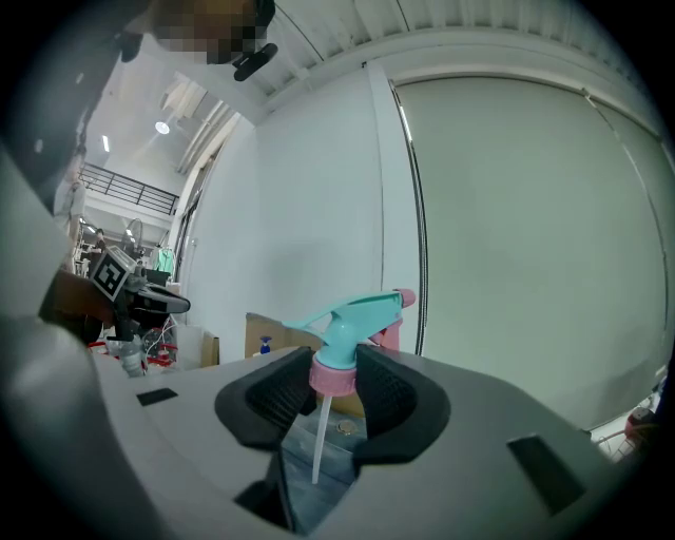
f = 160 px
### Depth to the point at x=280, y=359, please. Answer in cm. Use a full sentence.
From the lens, the point at x=280, y=359 is about 8.5 cm away.

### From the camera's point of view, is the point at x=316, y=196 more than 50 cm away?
yes

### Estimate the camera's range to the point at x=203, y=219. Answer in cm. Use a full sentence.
Seen from the camera, the point at x=203, y=219 lies at a depth of 148.0 cm.

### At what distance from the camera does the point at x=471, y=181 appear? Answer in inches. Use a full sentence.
The distance between the lens and the point at x=471, y=181 is 19.0 in.

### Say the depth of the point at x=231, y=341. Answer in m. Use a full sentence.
The point at x=231, y=341 has a depth from the camera of 0.783 m.

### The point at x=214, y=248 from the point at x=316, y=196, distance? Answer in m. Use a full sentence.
Going straight from the point at x=214, y=248 to the point at x=316, y=196 covers 1.018 m.

